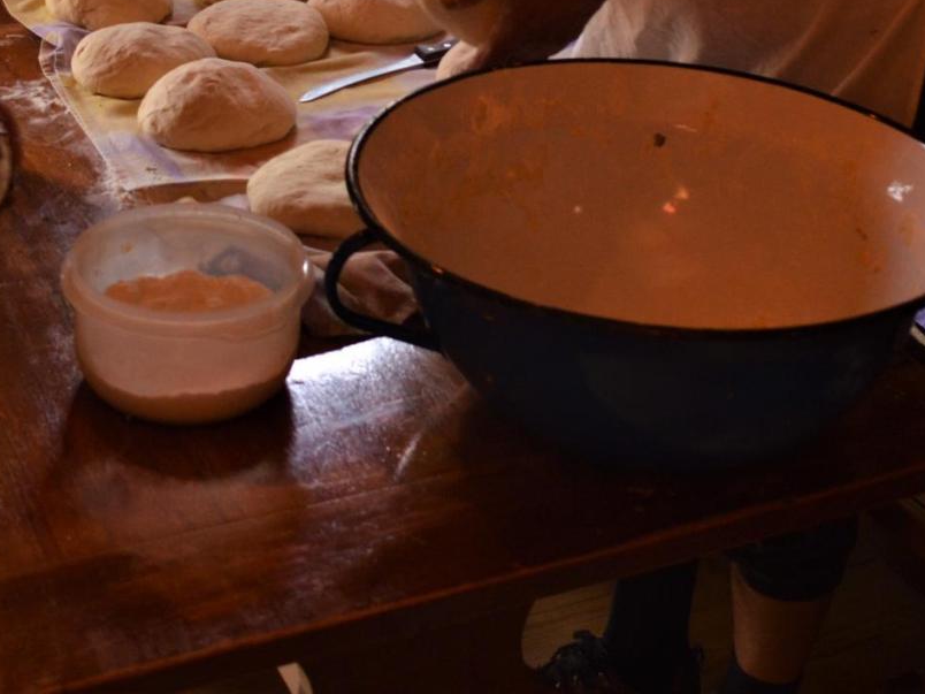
[request] Give your best guess for how wide the plastic container is. Use m.
[reply] 0.15
[request] The ball of dough at <216, 107>, length end to end in m?
[reply] 0.15
[request] What is the distance between the kitchen knife at <385, 70> and the plastic container at <186, 341>, measured point to point in m?
[reply] 0.78
